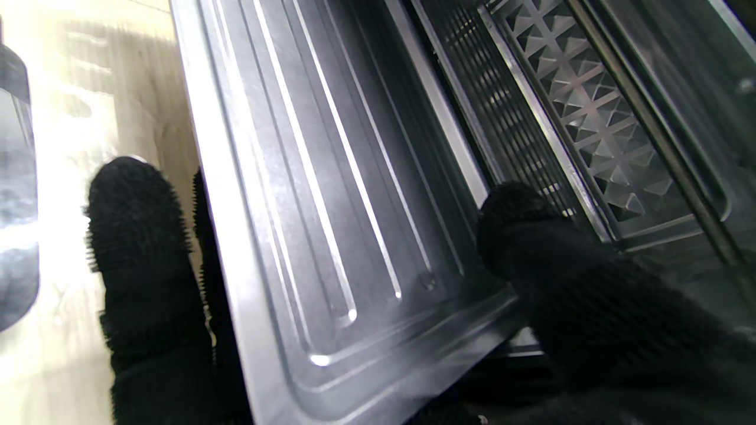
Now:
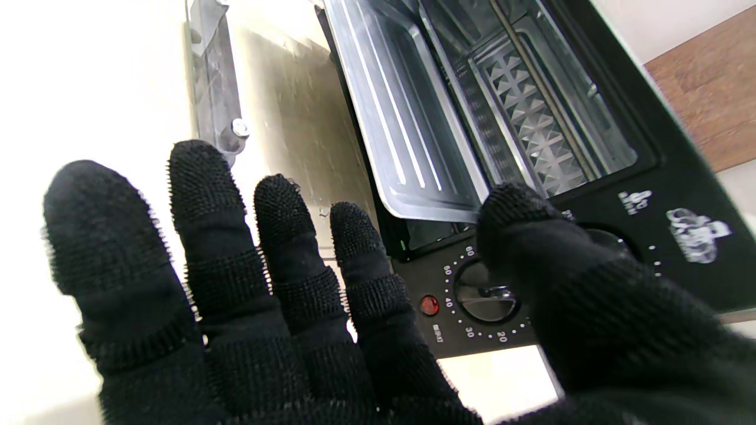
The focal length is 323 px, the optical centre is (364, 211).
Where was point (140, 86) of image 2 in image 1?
out of view
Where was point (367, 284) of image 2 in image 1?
moved
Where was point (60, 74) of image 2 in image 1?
out of view
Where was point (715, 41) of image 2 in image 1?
out of view
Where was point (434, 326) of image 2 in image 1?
out of view
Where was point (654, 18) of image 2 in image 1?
out of view
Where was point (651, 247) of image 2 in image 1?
out of view
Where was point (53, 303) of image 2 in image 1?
out of view
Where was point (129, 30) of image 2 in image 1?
out of view
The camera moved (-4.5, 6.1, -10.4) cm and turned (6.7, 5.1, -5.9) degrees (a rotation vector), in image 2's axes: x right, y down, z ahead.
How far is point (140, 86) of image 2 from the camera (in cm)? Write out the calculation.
Match in image 1: out of view, so can't triangulate
Estimated depth ~ 16.9 cm
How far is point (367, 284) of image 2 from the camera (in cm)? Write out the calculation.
Match in image 1: it moved, so can't triangulate
Estimated depth ~ 10.4 cm
